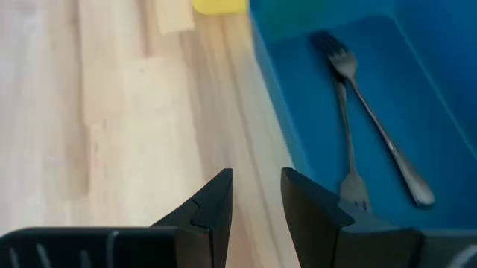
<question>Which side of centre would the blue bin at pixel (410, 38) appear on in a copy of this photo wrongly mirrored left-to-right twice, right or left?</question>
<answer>Right.</answer>
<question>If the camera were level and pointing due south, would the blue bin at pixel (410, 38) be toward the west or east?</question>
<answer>West.</answer>
